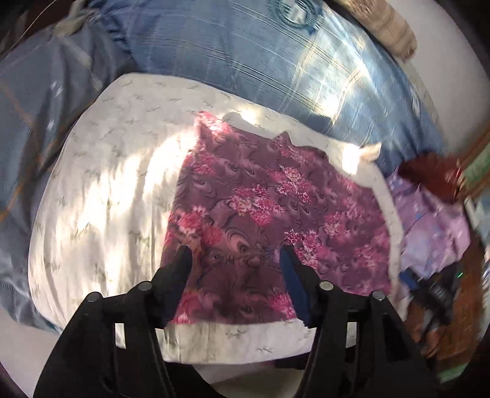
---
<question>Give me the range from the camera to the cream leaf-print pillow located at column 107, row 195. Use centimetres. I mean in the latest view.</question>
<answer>20.4 centimetres</answer>
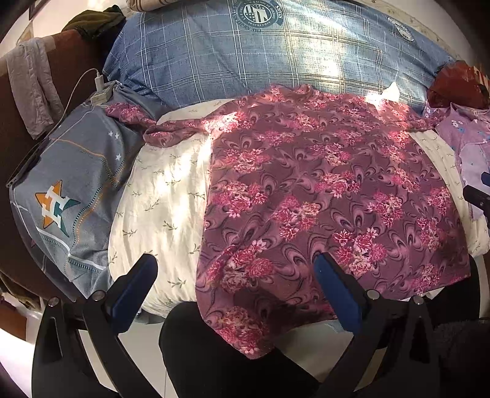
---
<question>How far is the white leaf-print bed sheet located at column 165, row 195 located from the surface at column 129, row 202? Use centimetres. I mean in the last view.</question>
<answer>6.9 centimetres</answer>
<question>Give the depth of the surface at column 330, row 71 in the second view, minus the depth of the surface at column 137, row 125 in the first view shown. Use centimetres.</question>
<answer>11.7 centimetres</answer>
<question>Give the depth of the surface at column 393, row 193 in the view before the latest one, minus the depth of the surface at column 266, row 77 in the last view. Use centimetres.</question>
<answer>11.0 centimetres</answer>
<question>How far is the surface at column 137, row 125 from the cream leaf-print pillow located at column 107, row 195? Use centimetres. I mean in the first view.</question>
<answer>14.6 centimetres</answer>
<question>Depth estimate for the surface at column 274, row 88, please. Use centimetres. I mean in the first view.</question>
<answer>40.6 centimetres</answer>
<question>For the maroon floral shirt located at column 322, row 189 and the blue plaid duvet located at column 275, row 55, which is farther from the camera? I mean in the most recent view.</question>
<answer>the blue plaid duvet</answer>
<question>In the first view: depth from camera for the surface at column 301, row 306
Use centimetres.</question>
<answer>7.6 centimetres</answer>
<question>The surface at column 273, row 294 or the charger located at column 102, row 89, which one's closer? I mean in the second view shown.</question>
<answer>the surface at column 273, row 294</answer>
